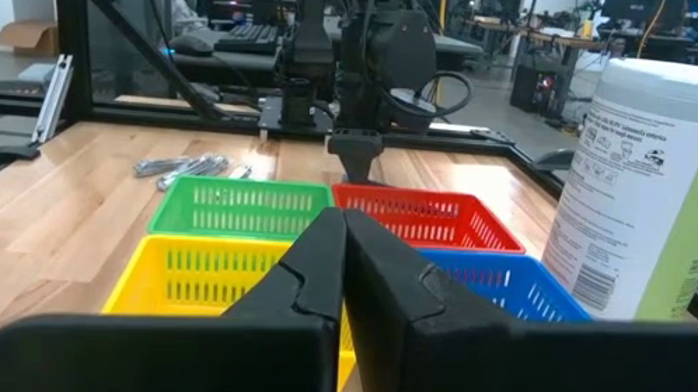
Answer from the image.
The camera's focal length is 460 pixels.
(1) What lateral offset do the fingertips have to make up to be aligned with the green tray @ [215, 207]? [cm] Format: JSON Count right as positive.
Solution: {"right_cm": -10.2}
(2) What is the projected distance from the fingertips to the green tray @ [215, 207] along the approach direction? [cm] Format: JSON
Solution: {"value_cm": 30.6}
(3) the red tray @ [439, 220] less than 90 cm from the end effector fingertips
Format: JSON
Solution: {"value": true}
